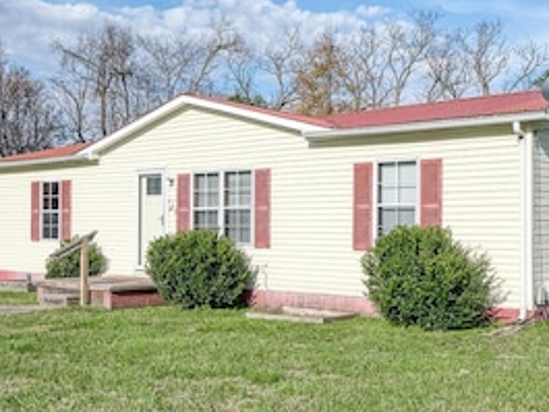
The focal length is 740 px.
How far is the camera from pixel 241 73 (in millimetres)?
33942

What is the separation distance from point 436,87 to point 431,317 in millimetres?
24641

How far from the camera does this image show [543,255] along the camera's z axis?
9.98 m

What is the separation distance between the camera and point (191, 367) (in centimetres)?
698

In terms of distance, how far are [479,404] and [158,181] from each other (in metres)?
9.79

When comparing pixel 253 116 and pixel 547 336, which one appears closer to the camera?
pixel 547 336

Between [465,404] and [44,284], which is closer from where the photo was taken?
[465,404]

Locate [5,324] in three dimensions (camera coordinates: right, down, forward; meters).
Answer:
(-3.69, 1.63, 10.58)

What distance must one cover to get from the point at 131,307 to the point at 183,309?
0.99 m

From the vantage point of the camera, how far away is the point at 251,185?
42.1ft

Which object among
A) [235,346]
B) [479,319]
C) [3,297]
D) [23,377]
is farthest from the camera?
[3,297]

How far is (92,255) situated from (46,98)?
22004 mm

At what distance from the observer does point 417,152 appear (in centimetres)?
1077

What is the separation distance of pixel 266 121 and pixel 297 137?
2.12 feet

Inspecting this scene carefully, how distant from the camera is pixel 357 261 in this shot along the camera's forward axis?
1124 cm

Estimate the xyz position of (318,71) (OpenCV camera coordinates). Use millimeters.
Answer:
(1925, -5796, 31927)

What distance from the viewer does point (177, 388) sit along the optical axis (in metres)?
6.14

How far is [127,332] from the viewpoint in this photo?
9477 millimetres

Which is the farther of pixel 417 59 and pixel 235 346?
pixel 417 59

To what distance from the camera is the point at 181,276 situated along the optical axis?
12219 mm

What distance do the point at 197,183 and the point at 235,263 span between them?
205 cm

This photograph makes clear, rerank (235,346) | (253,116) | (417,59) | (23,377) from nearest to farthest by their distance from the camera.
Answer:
1. (23,377)
2. (235,346)
3. (253,116)
4. (417,59)

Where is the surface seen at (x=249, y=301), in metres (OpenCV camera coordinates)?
(-0.40, 1.62, 12.63)
